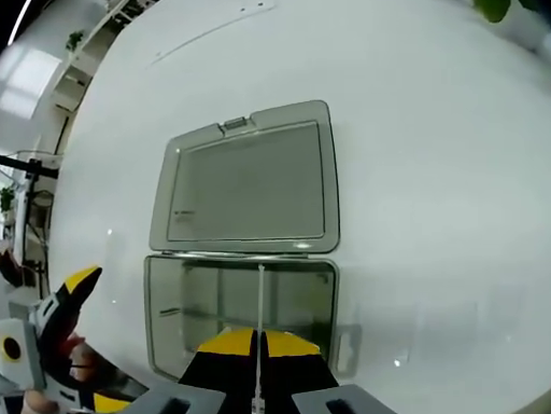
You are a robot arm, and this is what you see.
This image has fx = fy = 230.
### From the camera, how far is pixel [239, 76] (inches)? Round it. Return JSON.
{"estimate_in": 10}

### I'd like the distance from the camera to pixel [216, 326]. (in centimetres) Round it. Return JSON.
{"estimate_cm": 19}

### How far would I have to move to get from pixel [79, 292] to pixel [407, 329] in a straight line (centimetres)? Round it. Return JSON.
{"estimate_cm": 30}

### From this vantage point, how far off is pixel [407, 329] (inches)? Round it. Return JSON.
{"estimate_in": 5}

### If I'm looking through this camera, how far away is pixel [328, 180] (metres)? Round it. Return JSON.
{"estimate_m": 0.15}

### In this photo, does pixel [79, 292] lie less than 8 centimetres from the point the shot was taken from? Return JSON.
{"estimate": false}

